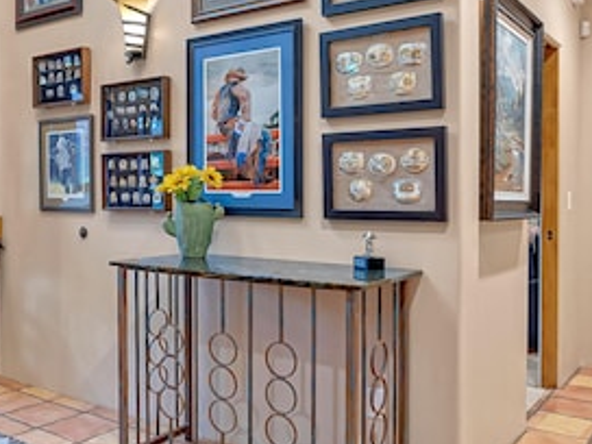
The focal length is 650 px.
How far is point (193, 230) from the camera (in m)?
2.818
